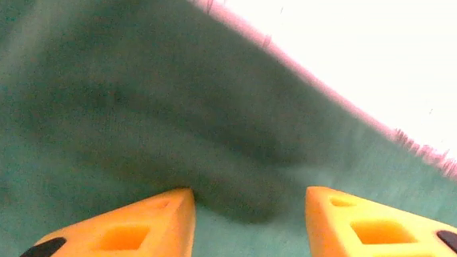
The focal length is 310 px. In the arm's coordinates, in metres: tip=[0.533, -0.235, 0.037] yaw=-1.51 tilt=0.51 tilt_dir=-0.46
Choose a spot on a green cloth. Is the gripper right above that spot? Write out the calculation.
Green cloth: pixel (125, 98)
Going straight down, the gripper lands at: (238, 185)
Gap right in the picture ~ -0.036 m
Gap up in the picture ~ 0.031 m
Picture right, in the arm's axes = (cos(yaw), sin(yaw)) = (cos(-1.51), sin(-1.51)) = (0.061, -0.998)
Picture up, in the arm's axes = (-sin(yaw), cos(yaw)) = (0.998, 0.061)
Move = gap right * picture right + gap up * picture up = -0.036 * (0.061, -0.998) + 0.031 * (0.998, 0.061) = (0.029, 0.038) m
Goal = tip + move = (0.533, -0.235) + (0.029, 0.038) = (0.562, -0.197) m
Distance to move = sqrt(0.029**2 + 0.038**2) = 0.048 m
Lined up (within 0.02 m)? 0.048 >= 0.02, so no
